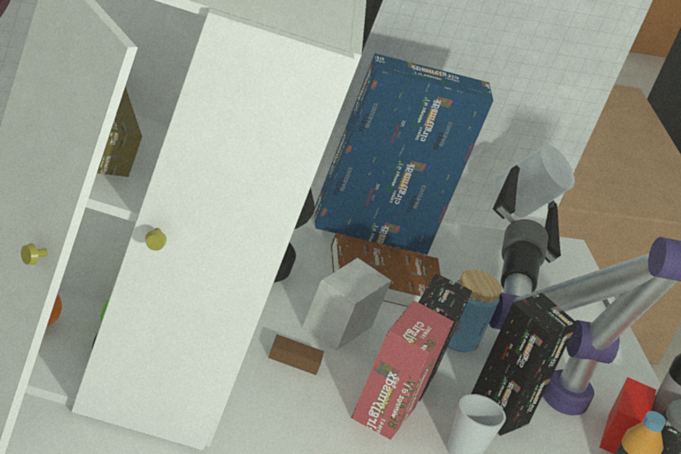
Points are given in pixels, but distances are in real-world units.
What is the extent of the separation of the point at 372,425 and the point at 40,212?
0.69 meters

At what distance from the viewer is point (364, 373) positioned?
3503mm

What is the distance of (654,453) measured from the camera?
11.149 ft

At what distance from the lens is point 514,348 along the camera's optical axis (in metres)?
3.43

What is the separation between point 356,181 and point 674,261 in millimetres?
627

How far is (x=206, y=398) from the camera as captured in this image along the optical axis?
125.38 inches

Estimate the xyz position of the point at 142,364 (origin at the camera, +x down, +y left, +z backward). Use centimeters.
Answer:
(18.3, 26.3, -316.0)

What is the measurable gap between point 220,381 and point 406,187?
0.69 metres

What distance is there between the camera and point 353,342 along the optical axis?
3.56m

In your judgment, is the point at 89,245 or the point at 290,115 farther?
the point at 89,245

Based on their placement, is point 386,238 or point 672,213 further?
point 672,213

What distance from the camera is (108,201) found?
3.05 meters

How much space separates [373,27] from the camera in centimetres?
381.2

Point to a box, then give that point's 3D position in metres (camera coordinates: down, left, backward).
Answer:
(346, 303), at (0.113, -0.009, -3.487)

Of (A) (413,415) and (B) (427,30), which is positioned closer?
(A) (413,415)

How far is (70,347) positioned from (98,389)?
5.40 inches

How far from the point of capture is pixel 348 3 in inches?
118.45

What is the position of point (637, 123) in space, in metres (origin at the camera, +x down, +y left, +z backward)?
(-0.232, -0.662, -5.298)
